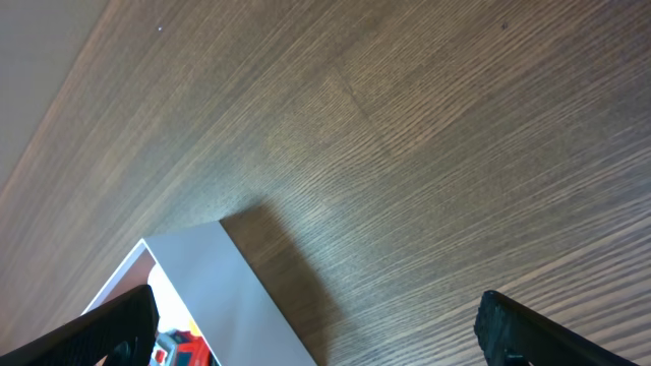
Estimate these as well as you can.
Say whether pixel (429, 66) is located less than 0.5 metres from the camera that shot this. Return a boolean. True
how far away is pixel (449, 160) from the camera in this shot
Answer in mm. 252 millimetres
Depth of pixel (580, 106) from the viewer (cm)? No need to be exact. 21 centimetres
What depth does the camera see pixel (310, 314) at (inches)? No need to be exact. 12 inches
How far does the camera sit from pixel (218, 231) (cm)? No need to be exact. 34 centimetres
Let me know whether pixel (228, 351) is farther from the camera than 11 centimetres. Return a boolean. True
